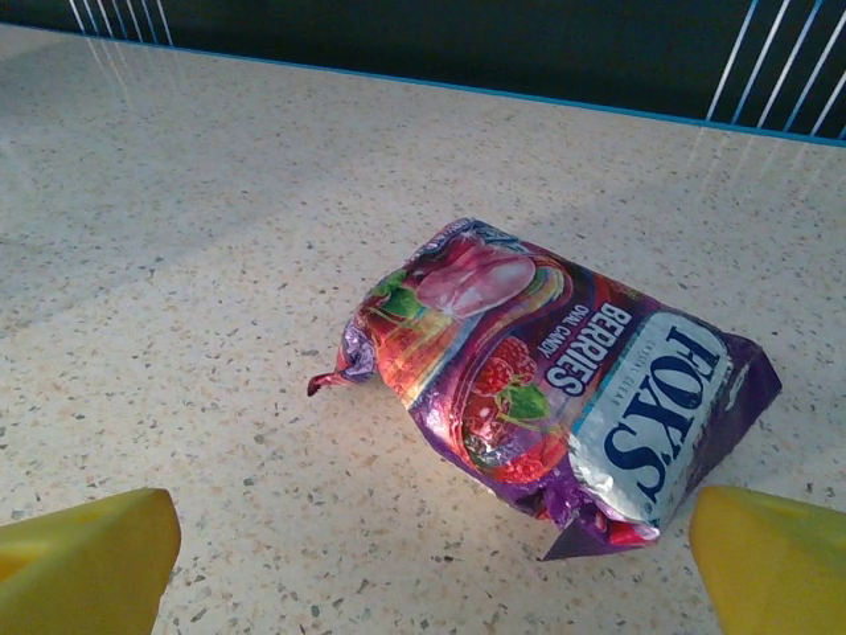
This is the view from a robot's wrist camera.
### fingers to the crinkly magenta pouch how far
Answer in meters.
0.075 m

